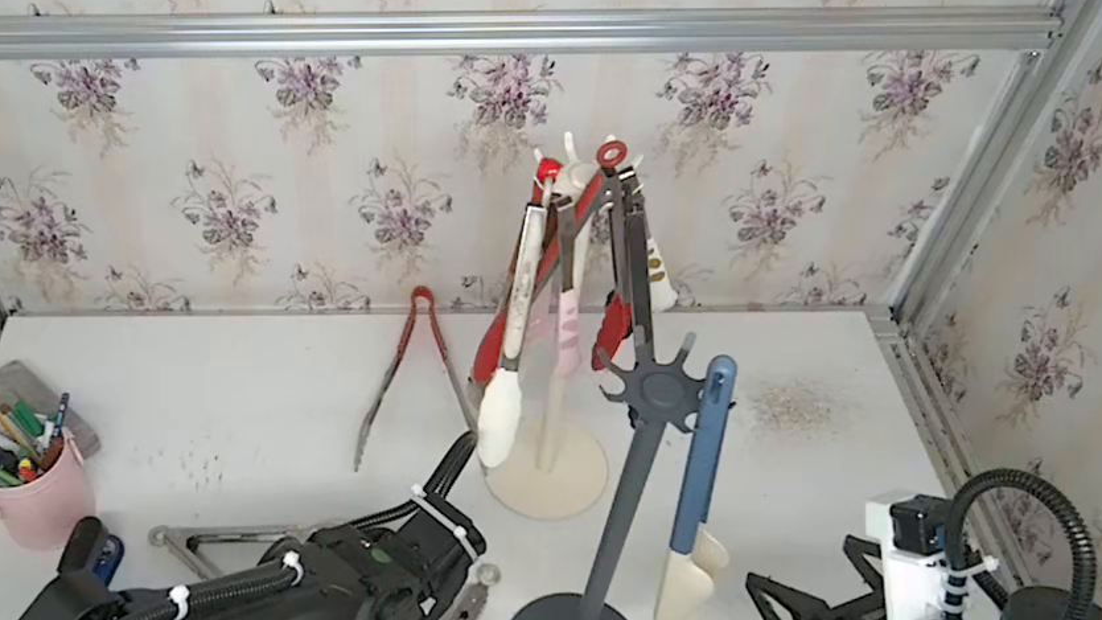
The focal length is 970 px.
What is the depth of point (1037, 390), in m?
1.055
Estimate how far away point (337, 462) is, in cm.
109.5
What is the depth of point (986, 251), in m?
1.151
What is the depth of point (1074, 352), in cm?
99.9
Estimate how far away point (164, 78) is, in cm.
103.6
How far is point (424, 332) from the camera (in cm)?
121.0
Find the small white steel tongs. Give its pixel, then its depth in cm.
(661, 298), 87.4 cm
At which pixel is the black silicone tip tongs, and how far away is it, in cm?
(626, 213), 77.2 cm
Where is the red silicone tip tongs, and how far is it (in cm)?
(615, 320), 89.0 cm
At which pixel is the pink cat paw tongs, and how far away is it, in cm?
(564, 265), 77.4 cm
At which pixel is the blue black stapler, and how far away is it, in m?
(90, 541), 0.962 m
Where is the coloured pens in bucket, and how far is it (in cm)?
(15, 443), 97.7 cm
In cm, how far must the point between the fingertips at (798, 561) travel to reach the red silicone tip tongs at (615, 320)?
27.4
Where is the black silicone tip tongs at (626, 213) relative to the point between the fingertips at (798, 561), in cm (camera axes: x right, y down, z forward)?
-12.2, -27.1, 4.1
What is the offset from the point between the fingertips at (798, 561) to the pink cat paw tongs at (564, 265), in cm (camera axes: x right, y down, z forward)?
-17.1, -23.0, 4.2
